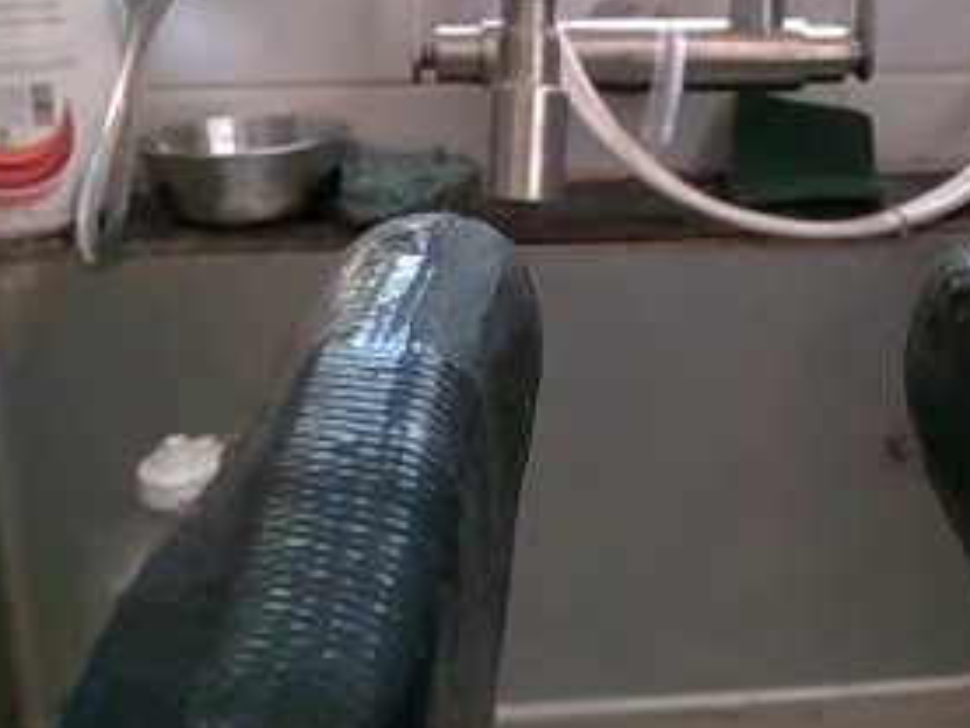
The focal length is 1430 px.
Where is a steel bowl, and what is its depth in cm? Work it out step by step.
Pixel: (225, 173)
Edge pixels: (148, 171), (337, 171)
Size in the image = 337 - 148 = 189 px
Real size: about 7.2 cm
Distance from the camera = focal length * real size / size in the image = 1430 * 7.2 / 189 = 54.5 cm
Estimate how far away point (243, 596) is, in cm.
5.9
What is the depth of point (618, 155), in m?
0.548
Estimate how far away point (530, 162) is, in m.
0.394
